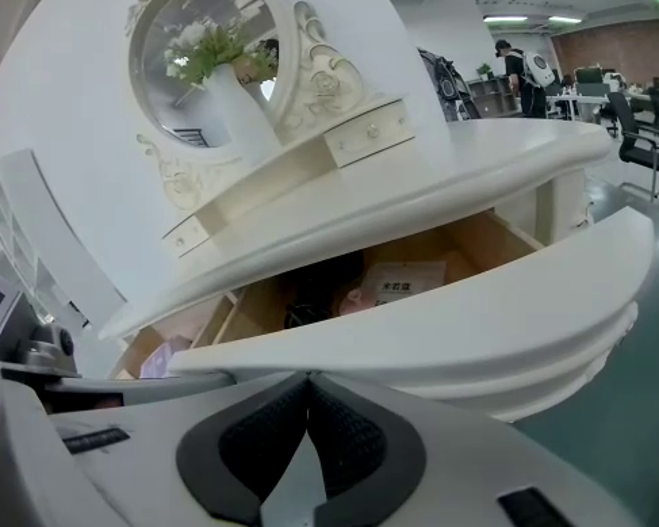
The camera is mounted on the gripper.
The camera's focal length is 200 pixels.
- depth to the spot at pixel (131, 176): 0.492 metres
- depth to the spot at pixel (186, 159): 0.470 metres
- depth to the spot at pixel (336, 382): 0.089 metres
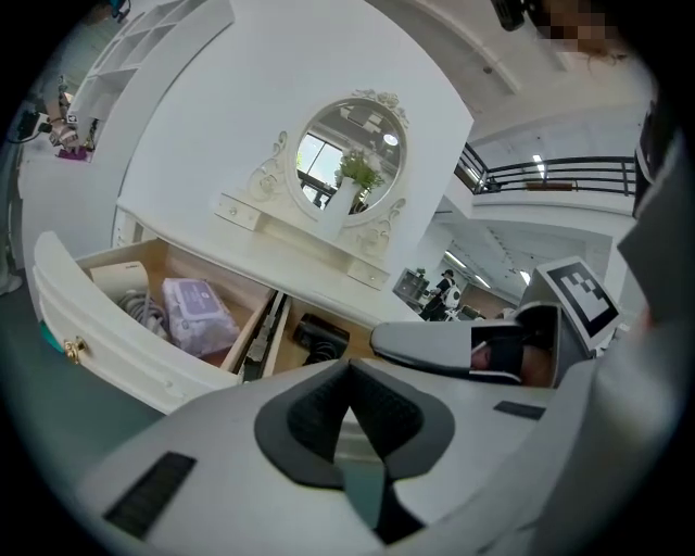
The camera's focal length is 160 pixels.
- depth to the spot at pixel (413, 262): 3.818 metres
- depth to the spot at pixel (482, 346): 0.074 metres
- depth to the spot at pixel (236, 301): 0.345 metres
